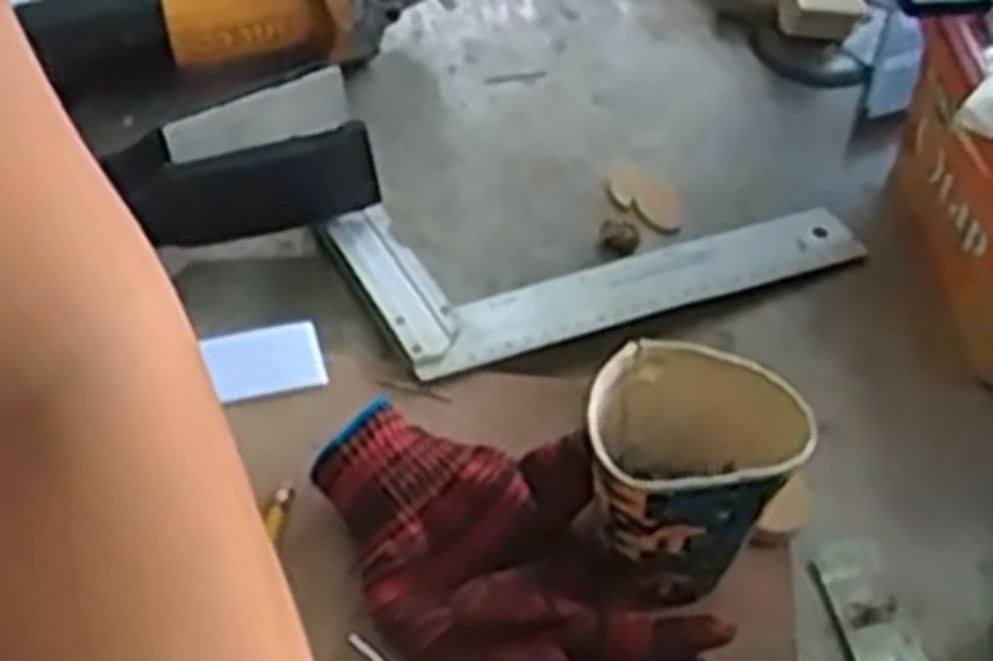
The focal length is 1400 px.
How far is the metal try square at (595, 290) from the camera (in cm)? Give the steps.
Edges: (330, 252), (866, 255)
Actual size ~ 27.6 cm
Size in pixels = sqrt((866 - 330)**2 + (255 - 252)**2) = 536 px
Depth = focal length * actual size / size in pixels = 1400 * 27.6 / 536 = 72.1 cm
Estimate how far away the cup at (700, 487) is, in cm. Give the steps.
Edges: (680, 341), (680, 605)
Actual size ~ 10.6 cm
Size in pixels = 605 - 341 = 264 px
Depth = focal length * actual size / size in pixels = 1400 * 10.6 / 264 = 56.2 cm
